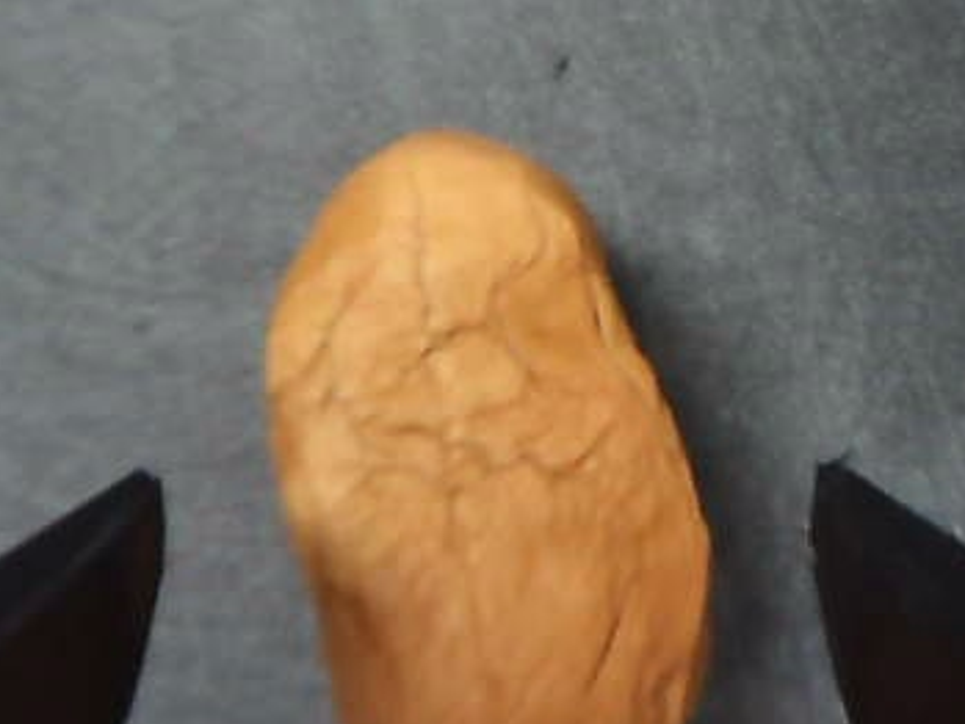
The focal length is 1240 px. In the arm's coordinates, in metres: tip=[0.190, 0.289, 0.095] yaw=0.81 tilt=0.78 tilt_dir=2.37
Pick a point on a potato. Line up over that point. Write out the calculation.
Potato: pixel (488, 636)
Spot straight below the gripper: (491, 544)
Gap right in the picture ≈ 0.000 m
Gap up in the picture ≈ -0.010 m
Picture right, in the arm's axes = (cos(yaw), sin(yaw)) = (cos(0.81), sin(0.81)) = (0.689, 0.724)
Picture up, in the arm's axes = (-sin(yaw), cos(yaw)) = (-0.724, 0.689)
Move = gap right · picture right + gap up · picture up = 0.000 · (0.689, 0.724) + (-0.010) · (-0.724, 0.689) = (0.007, -0.007) m
Target = tip + move = (0.190, 0.289) + (0.007, -0.007) = (0.197, 0.282) m
Length of the move = √(0.007² + (-0.007)²) = 0.010 m
Lined up before moving (within 0.02 m)? 0.010 < 0.02, so yes
